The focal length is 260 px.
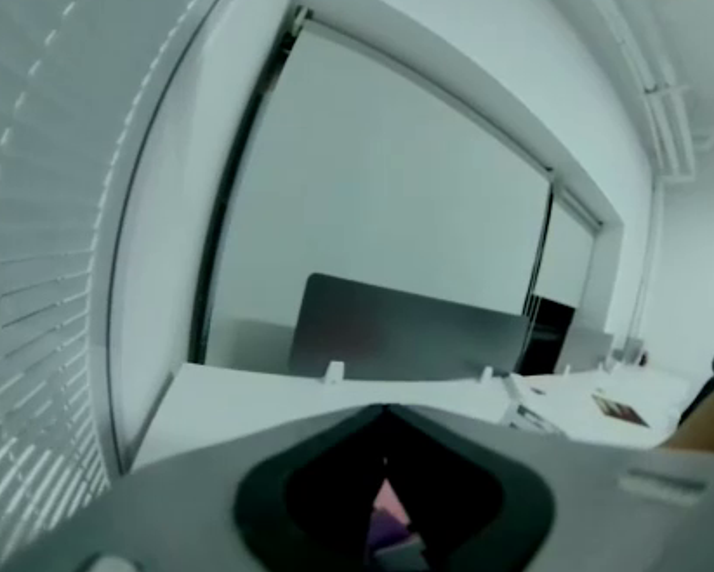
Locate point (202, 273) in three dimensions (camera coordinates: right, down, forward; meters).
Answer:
(-0.457, -0.034, 0.716)

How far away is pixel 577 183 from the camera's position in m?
1.10

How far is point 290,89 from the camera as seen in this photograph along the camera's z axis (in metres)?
0.62

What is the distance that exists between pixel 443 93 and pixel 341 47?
0.40 m

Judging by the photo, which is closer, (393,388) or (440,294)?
(393,388)

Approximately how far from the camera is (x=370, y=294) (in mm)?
603

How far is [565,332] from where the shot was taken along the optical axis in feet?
5.19

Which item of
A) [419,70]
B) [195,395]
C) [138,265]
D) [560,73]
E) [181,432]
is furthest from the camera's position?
[560,73]

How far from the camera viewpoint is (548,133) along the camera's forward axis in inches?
33.04

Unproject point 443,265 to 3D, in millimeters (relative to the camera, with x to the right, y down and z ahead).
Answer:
(312, -75, 908)

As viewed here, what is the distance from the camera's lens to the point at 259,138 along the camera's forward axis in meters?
0.63

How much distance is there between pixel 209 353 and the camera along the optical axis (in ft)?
2.22

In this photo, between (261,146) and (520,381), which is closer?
(261,146)

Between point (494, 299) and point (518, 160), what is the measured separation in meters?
0.64

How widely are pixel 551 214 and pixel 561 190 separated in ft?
0.50

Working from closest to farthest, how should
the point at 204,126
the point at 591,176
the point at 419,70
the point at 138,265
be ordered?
the point at 138,265
the point at 204,126
the point at 419,70
the point at 591,176

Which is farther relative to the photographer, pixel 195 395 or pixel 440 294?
pixel 440 294

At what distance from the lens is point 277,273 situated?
70.9cm

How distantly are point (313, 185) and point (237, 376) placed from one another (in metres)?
0.53

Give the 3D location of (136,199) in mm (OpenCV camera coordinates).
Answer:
(-254, -97, 243)

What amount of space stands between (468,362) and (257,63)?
1.08 metres

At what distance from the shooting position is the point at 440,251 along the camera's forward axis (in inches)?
35.12

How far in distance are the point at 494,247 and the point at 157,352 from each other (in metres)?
1.13
